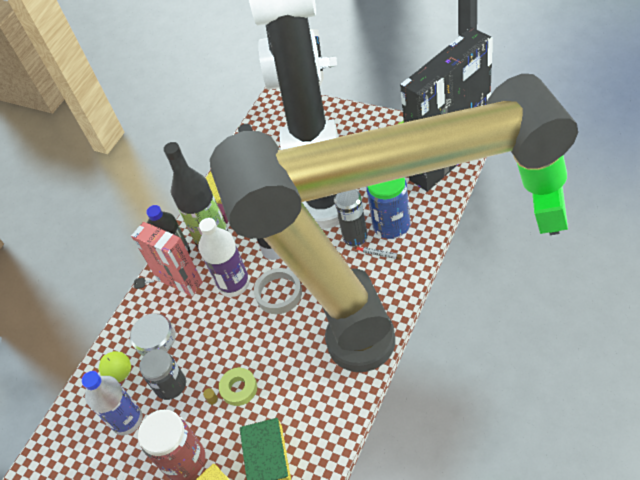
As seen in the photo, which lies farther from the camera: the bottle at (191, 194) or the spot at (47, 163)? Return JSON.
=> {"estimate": "spot at (47, 163)"}
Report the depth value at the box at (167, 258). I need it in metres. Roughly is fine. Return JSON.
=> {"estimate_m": 1.5}
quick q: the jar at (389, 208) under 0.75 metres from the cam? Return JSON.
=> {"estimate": false}
